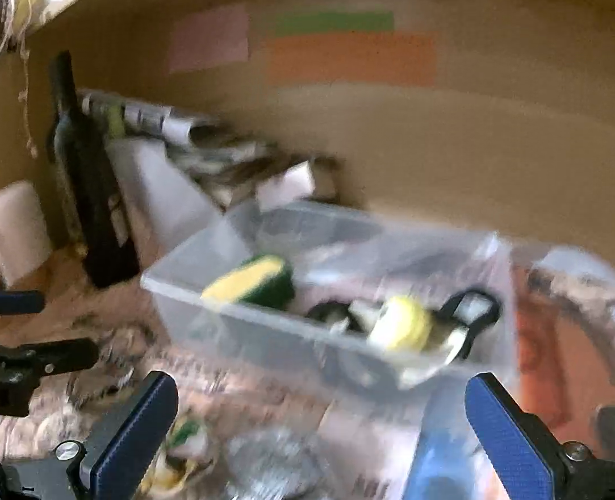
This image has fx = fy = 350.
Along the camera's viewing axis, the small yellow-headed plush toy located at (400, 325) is 22 centimeters out.
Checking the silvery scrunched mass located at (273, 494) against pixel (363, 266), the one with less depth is the silvery scrunched mass located at (273, 494).
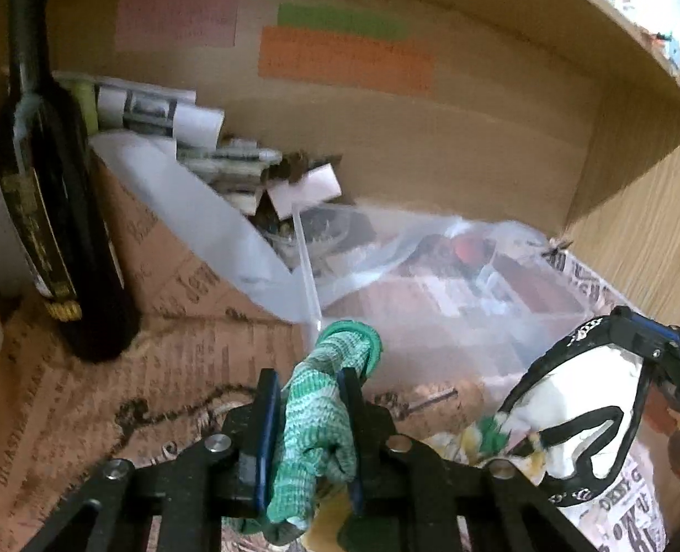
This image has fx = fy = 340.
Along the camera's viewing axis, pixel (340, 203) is 44 centimeters out.
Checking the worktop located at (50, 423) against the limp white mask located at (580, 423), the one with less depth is the limp white mask.
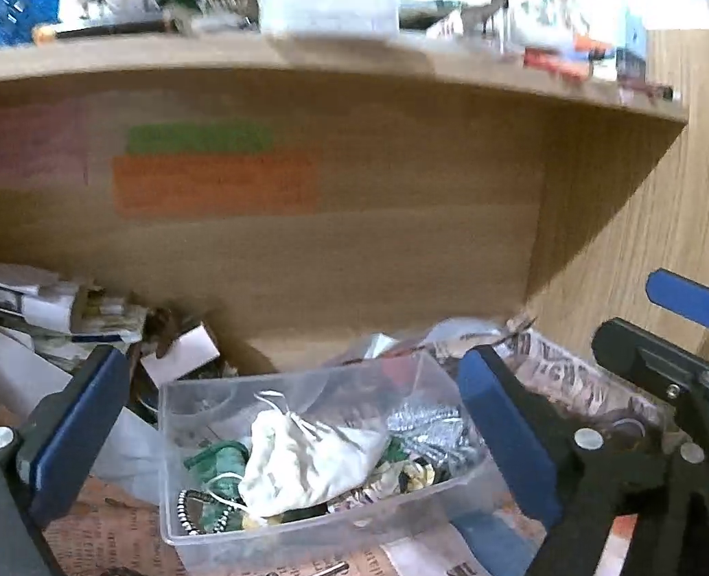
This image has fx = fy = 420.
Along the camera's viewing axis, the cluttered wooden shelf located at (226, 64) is 16 centimeters out.
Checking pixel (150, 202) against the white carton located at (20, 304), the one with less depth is the white carton located at (20, 304).
